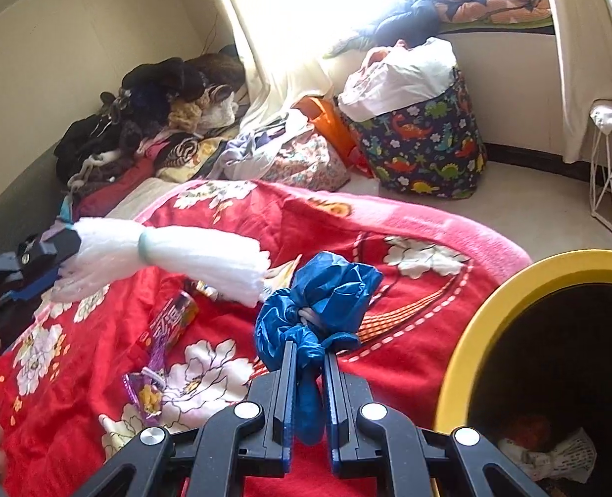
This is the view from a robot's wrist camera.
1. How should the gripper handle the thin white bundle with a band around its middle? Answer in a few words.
Grip gently around the middle
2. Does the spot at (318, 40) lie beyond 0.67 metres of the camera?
Yes
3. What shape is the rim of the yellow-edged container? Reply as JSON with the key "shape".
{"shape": "round"}
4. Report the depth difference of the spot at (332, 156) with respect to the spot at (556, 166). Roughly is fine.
0.54 metres
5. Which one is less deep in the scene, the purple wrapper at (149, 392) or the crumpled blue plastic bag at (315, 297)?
The crumpled blue plastic bag
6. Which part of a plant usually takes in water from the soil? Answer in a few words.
The roots
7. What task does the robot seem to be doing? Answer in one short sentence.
It seems to be clearing litter off the bed and into a bin.
